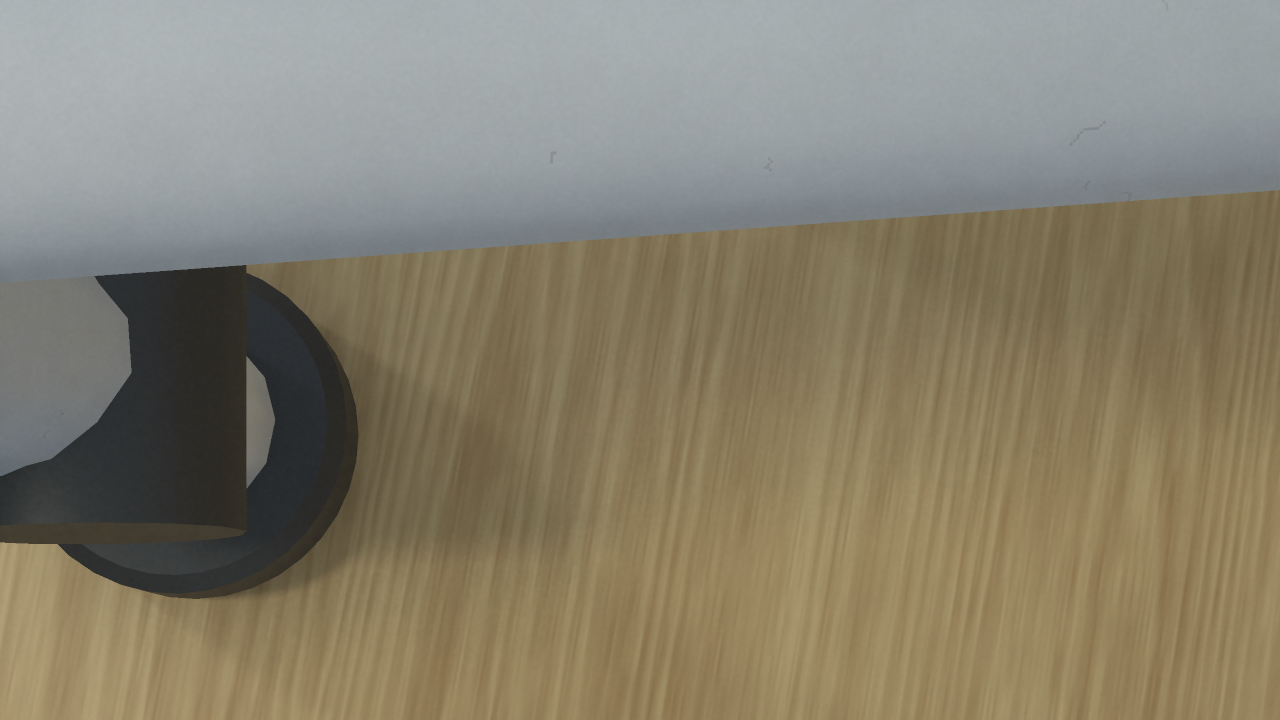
sensor-to-point (863, 145) distance (cm) ... 36.9
point (286, 496) depth from viewpoint (cm) ... 63.1
camera depth of point (545, 669) (cm) ... 66.1
point (547, 77) distance to camera (cm) ... 35.6
camera-to-point (1261, 400) distance (cm) ... 66.9
depth to point (662, 151) (cm) ... 36.3
estimated depth of point (1240, 203) (cm) ... 67.5
